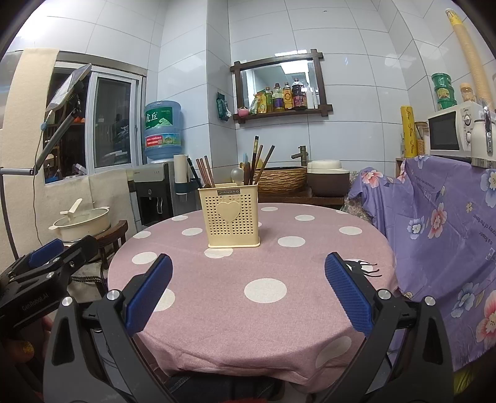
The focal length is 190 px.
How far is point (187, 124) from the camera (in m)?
1.207
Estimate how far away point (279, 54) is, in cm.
121.6
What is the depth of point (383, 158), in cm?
114.0
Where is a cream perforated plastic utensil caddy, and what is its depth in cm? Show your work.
Pixel: (229, 207)
Opposite edges: (203, 216), (257, 214)
Size in the image = √((257 − 203)² + (216 − 214)²) = 54 px
Physical size ≈ 13.1 cm
Distance from the camera = focal length × physical size / size in the image = 190 × 13.1 / 54 = 46.1 cm
